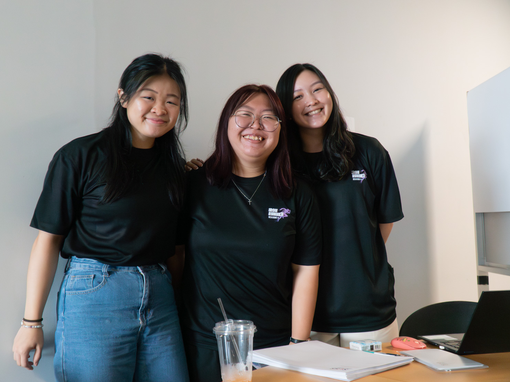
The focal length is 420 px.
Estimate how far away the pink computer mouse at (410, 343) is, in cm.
142.9
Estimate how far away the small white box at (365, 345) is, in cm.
138.8
